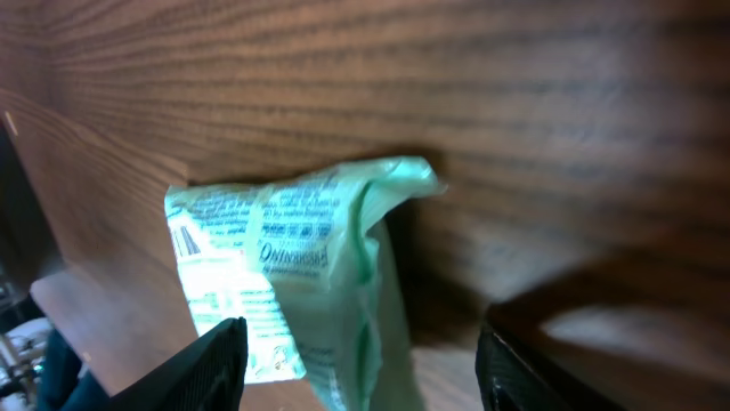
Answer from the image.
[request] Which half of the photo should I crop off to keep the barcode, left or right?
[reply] right
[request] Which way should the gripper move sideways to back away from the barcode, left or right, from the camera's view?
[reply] right
